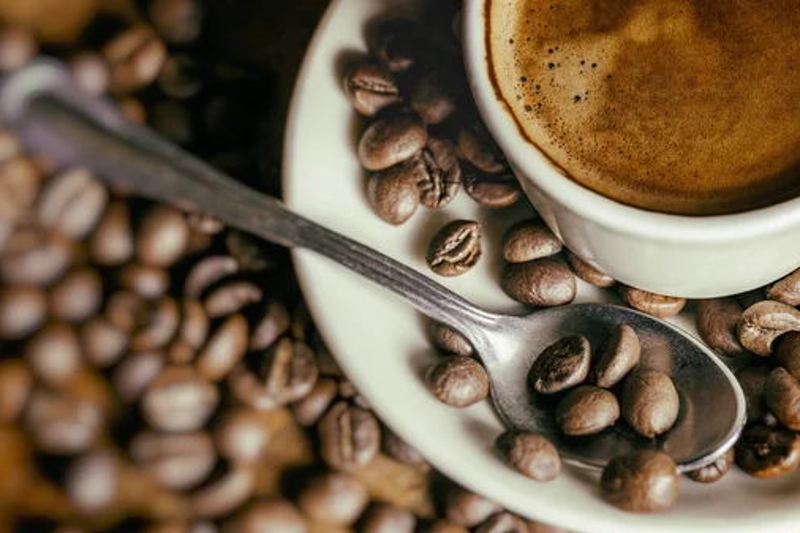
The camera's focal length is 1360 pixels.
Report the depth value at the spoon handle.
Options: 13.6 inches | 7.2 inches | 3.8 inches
7.2 inches
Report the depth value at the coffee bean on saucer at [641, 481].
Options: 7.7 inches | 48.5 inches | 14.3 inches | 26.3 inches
7.7 inches
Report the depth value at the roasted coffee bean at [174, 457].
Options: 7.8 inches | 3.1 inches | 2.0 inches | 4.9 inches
7.8 inches
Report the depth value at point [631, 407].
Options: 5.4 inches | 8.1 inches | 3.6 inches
8.1 inches
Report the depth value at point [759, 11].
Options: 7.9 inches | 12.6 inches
7.9 inches
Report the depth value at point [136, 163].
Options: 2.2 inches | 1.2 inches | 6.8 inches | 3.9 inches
6.8 inches
